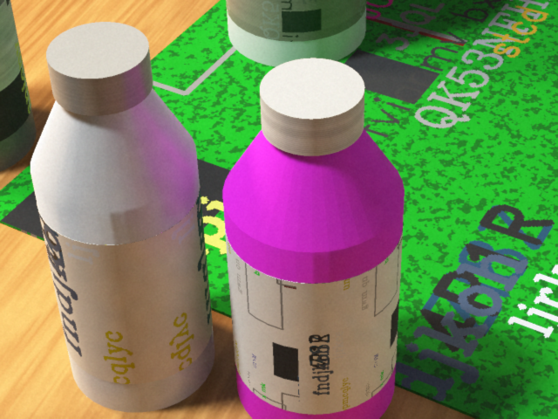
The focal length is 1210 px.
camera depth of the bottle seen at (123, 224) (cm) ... 36.5
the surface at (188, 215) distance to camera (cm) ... 38.1
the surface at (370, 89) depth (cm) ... 56.1
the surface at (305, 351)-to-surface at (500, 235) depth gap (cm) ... 10.5
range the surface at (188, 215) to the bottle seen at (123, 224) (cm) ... 2.4
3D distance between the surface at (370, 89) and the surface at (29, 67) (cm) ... 16.5
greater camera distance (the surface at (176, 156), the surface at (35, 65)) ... surface at (35, 65)
